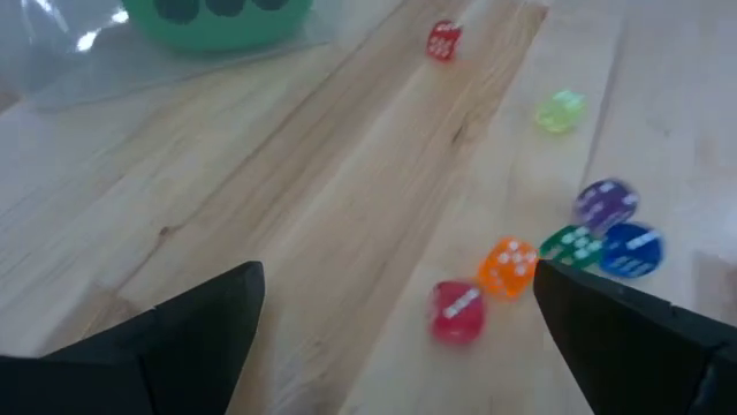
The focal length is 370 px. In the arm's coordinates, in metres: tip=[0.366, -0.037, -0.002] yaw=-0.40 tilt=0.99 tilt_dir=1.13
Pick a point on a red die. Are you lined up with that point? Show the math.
Red die: at (457, 311)
Going straight down, the gripper lands at: (400, 293)
Gap right in the picture ≈ 0.015 m
Gap up in the picture ≈ -0.010 m
Picture right, in the arm's axes = (cos(yaw), sin(yaw)) = (cos(-0.40), sin(-0.40)) = (0.921, -0.389)
Picture up, in the arm's axes = (-sin(yaw), cos(yaw)) = (0.389, 0.921)
Move = gap right × picture right + gap up × picture up = 0.015 × (0.921, -0.389) + (-0.010) × (0.389, 0.921) = (0.010, -0.015) m
Target = tip + move = (0.366, -0.037) + (0.010, -0.015) = (0.376, -0.052) m
Length of the move = √(0.010² + (-0.015)²) = 0.018 m
Lined up (within 0.02 m)? 0.018 < 0.02, so yes
